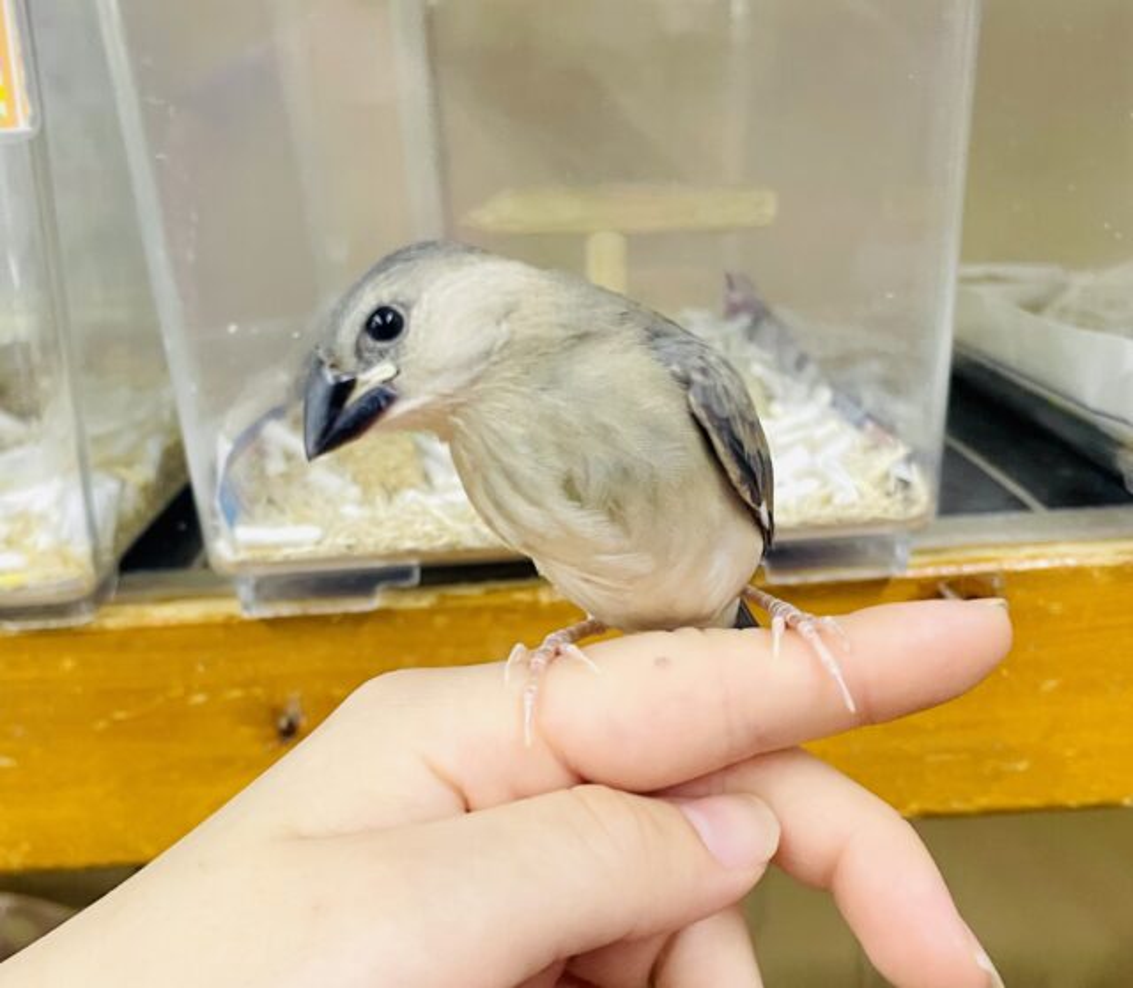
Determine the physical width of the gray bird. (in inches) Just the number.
1.7
